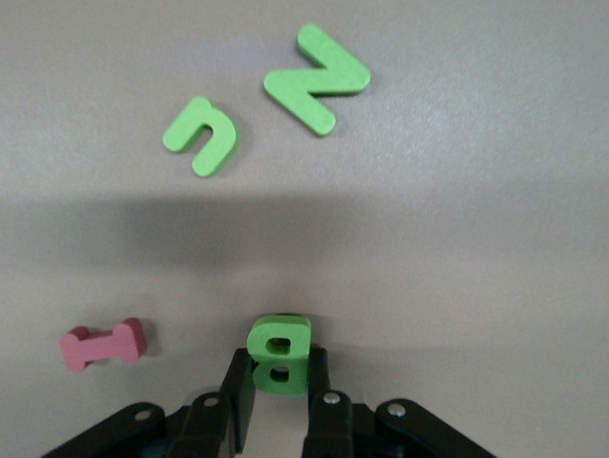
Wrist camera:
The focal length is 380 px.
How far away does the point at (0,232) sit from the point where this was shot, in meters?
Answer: around 0.155m
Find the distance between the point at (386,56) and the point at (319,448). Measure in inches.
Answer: around 5.2in
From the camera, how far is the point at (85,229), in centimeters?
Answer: around 15.4cm
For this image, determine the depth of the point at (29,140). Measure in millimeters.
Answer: around 150mm
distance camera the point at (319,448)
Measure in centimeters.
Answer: around 8.8cm
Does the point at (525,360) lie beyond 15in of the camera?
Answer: nope
